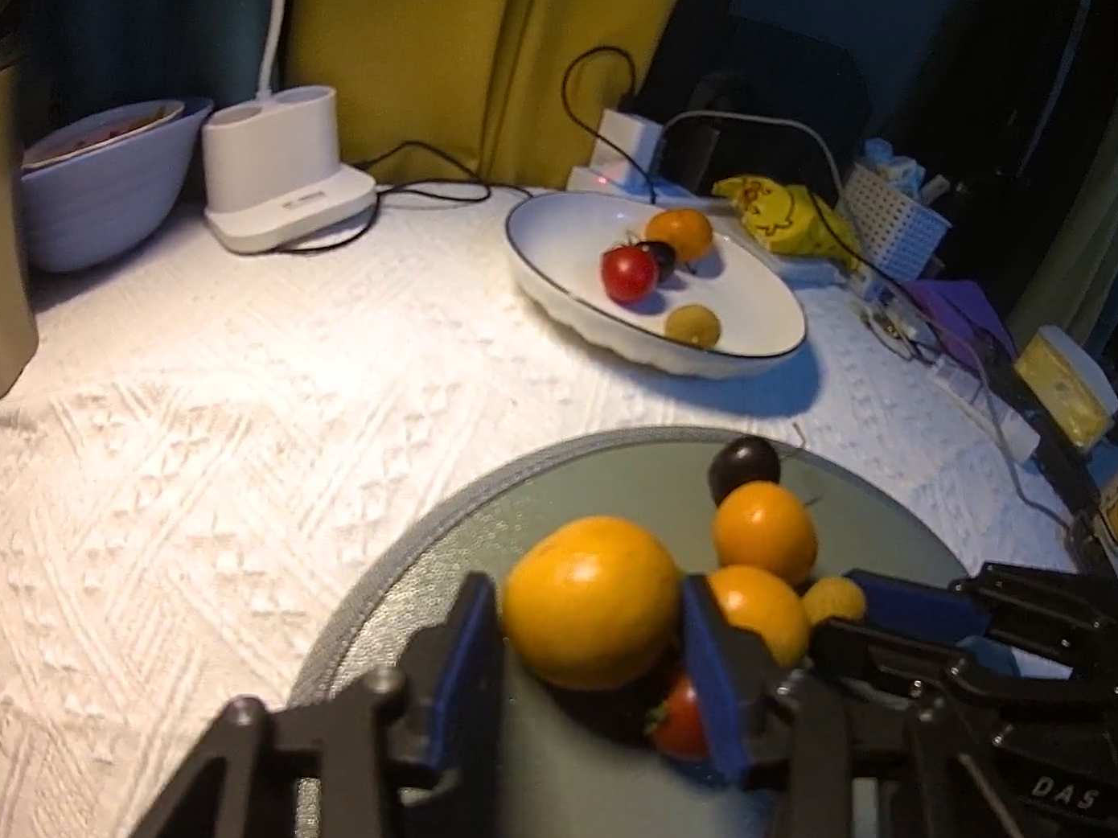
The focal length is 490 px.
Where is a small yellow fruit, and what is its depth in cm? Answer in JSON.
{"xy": [593, 597], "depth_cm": 9.7}
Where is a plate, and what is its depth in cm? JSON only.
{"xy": [556, 234], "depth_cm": 27.2}
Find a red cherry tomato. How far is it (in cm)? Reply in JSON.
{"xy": [628, 270], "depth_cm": 23.5}
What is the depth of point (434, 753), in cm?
6.5
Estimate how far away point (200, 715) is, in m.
0.085
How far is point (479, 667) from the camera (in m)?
0.098
